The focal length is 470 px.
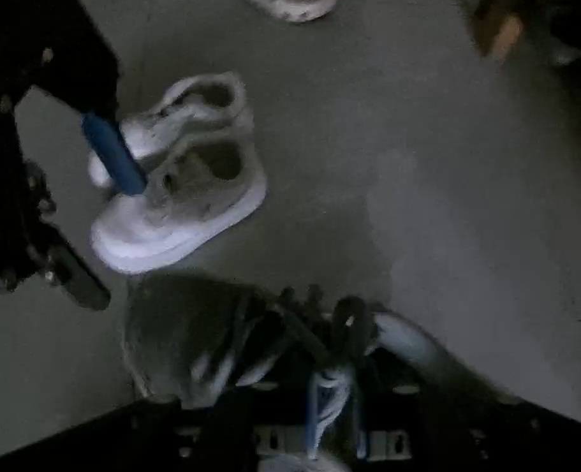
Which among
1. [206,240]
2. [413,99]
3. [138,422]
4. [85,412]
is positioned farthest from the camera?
[413,99]

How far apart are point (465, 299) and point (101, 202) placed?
1.047ft

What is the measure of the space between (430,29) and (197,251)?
0.411m

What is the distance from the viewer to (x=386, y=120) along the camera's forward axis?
45.9cm

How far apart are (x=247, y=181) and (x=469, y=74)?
310mm

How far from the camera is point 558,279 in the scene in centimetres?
38.9

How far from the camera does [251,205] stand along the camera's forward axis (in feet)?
1.269

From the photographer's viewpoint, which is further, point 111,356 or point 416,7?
point 416,7

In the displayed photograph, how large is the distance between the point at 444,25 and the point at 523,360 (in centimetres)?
43.5

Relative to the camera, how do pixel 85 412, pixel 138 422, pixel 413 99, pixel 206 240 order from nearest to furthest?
pixel 138 422
pixel 85 412
pixel 206 240
pixel 413 99

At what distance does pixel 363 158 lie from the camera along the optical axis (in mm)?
432

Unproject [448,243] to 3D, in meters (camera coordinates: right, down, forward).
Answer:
(0.137, 0.006, 0.398)

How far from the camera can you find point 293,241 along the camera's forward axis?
386 millimetres

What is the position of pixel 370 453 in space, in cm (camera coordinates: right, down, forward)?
(1.6, 4.5, 9.0)

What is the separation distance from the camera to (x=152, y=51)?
483 millimetres

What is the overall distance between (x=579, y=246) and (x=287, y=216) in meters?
0.289

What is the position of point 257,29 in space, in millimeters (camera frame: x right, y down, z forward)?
(-43, -239, 515)

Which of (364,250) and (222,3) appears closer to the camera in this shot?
(364,250)

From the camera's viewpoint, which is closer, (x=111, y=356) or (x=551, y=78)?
(x=111, y=356)

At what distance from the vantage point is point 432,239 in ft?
1.307

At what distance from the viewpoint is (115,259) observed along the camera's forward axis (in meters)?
0.355

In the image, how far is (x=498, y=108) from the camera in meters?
0.490

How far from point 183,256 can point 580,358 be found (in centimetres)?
35.0
